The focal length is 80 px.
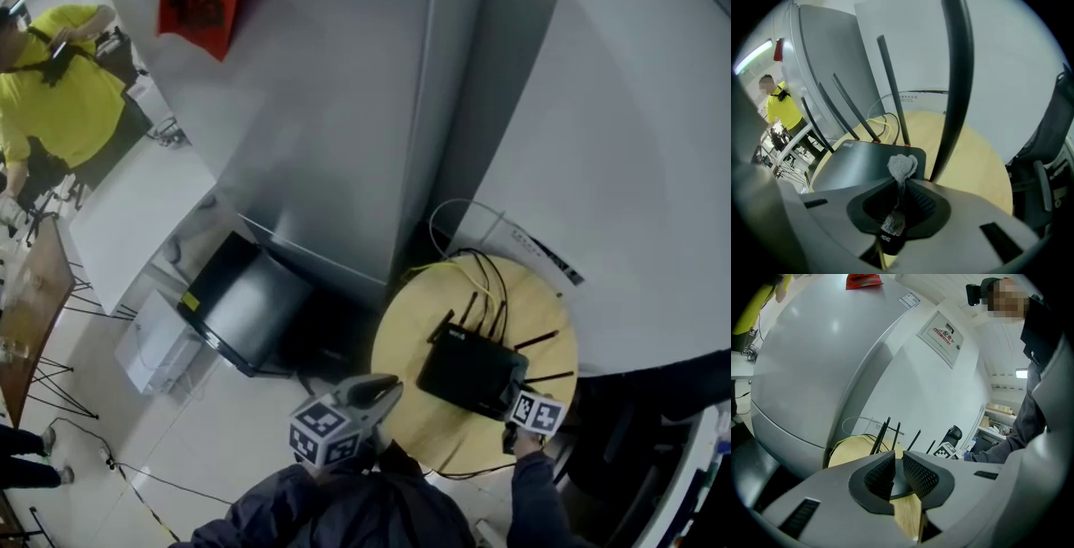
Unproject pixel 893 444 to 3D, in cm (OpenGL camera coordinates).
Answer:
(-4.0, -16.8, -36.7)

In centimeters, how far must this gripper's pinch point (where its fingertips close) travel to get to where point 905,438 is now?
65.1

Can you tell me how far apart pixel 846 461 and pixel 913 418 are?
22.67 inches

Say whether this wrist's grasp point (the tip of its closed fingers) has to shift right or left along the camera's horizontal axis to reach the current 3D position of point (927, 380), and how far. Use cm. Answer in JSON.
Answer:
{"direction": "right", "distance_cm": 21.8}

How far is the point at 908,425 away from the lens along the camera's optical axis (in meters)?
0.705

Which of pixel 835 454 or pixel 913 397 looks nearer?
pixel 835 454

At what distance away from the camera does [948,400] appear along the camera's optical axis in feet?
2.553

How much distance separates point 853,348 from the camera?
20.1cm

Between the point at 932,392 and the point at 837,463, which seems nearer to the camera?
the point at 837,463

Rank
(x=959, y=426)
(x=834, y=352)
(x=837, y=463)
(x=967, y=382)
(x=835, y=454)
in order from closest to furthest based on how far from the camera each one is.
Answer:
(x=834, y=352), (x=837, y=463), (x=835, y=454), (x=967, y=382), (x=959, y=426)

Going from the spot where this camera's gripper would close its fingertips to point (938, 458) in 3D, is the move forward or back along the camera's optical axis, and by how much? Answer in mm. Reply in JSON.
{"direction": "back", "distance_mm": 34}

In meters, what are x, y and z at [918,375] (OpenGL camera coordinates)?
(0.139, 0.288, -0.633)

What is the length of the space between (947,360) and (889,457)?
3.095 ft

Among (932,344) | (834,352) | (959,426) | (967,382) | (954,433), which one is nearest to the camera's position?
(834,352)

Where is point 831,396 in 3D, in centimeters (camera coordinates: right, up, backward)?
(-23.4, 4.4, -21.9)

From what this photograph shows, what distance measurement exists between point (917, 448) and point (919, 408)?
431mm

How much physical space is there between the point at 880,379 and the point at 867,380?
0.702ft

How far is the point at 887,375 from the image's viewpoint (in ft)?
1.866

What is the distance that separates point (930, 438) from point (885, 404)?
0.590 metres

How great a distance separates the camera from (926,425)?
0.763 meters

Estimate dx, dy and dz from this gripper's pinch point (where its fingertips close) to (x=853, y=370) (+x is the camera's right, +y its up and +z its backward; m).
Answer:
(-0.165, 0.181, -0.117)

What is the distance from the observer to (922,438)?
783mm

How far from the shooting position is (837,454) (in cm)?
24.2

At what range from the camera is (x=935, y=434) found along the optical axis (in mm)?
825

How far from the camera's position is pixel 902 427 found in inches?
27.25

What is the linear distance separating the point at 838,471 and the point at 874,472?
0.033 m

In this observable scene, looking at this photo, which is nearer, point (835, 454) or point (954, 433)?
point (835, 454)
